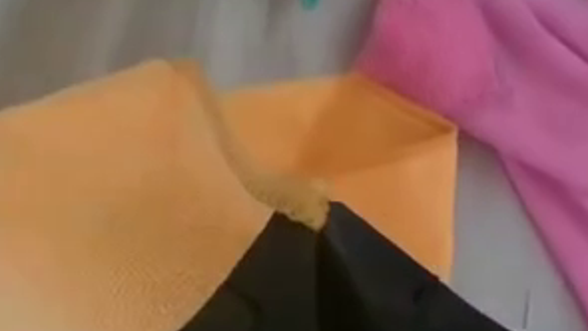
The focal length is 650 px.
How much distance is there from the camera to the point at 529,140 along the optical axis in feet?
1.038

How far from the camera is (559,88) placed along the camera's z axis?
0.330m

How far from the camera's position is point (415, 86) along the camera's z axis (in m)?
0.290

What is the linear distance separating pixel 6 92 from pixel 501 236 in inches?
9.18

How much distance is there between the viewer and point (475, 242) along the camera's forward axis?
0.315m

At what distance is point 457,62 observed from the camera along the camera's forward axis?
11.35 inches

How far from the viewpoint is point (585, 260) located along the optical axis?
0.328 m

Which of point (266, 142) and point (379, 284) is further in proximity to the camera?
point (266, 142)

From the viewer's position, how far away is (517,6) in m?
0.327

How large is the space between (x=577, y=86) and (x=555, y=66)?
1.5 cm

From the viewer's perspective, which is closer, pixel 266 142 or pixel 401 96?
pixel 266 142

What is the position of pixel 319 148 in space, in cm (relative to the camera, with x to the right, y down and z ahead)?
(1.0, -0.8, 27.3)

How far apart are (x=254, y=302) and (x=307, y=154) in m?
0.200

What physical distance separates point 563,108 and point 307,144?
0.136 metres

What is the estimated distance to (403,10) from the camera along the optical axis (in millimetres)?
299

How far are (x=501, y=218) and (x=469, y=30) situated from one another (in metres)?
0.092

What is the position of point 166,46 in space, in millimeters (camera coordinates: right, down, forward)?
(-56, -51, 274)

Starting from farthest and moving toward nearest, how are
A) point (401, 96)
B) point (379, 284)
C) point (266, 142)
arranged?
point (401, 96) > point (266, 142) > point (379, 284)

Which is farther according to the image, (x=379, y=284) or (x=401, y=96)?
(x=401, y=96)

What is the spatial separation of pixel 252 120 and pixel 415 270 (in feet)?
0.641

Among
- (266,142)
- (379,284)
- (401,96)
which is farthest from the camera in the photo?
(401,96)

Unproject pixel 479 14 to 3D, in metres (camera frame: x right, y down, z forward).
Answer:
(0.090, -0.074, 0.320)

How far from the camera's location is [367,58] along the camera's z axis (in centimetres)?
30.0
